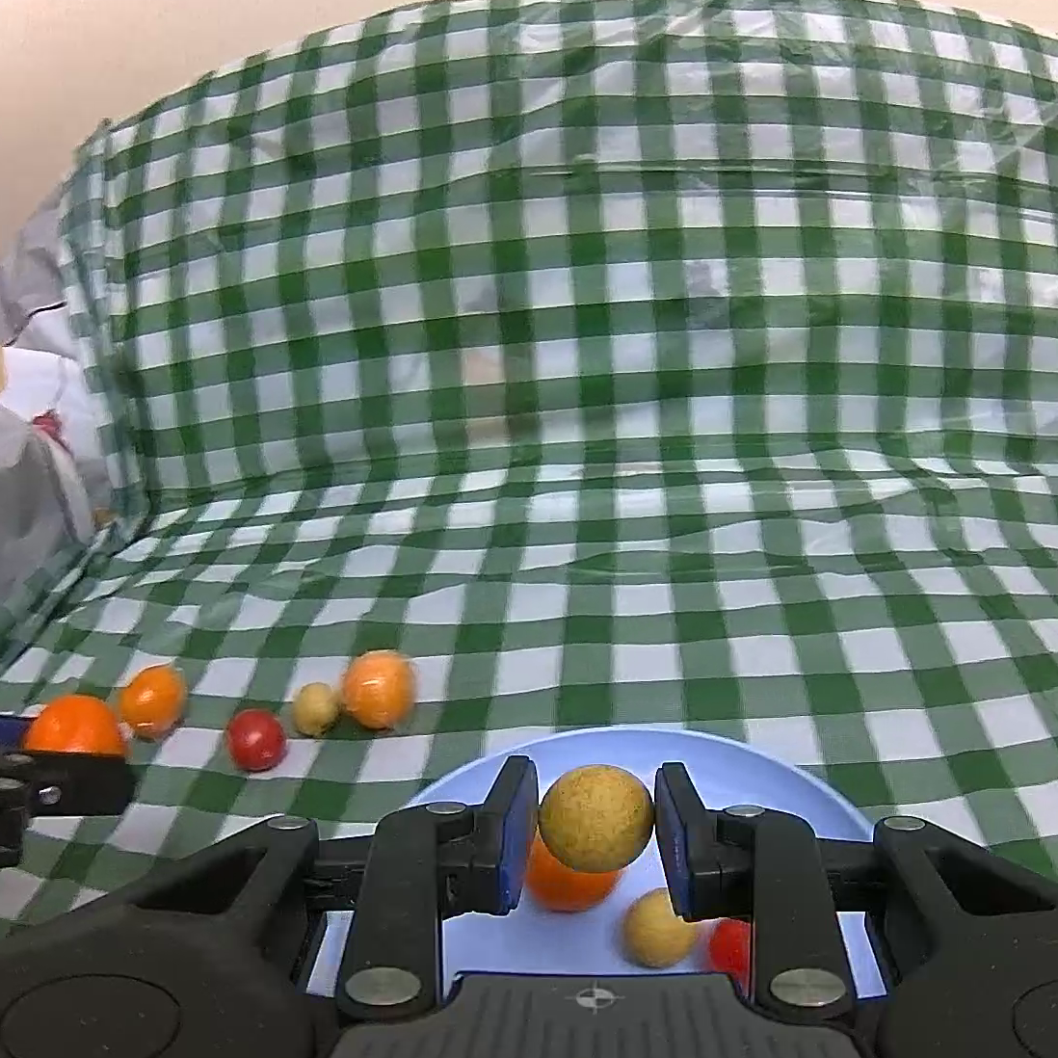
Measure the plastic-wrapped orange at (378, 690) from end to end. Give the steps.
Actual size ≈ 3.9 cm
Endpoints: (378, 650), (378, 728)
Apparent size = 728 - 650 = 78 px
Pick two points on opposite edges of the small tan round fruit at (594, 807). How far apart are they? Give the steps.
Actual size ≈ 2.0 cm
Endpoints: (590, 765), (600, 871)
Apparent size = √((600 - 590)² + (871 - 765)²) = 106 px
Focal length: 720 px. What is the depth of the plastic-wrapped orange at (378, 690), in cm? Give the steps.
Depth = focal length · actual size / apparent size = 720 · 3.9 / 78 = 36.0 cm
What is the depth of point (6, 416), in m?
0.426
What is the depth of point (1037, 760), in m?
0.295
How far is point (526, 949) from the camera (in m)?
0.241
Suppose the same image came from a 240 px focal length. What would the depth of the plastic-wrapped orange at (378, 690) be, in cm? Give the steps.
Depth = focal length · actual size / apparent size = 240 · 3.9 / 78 = 12.0 cm
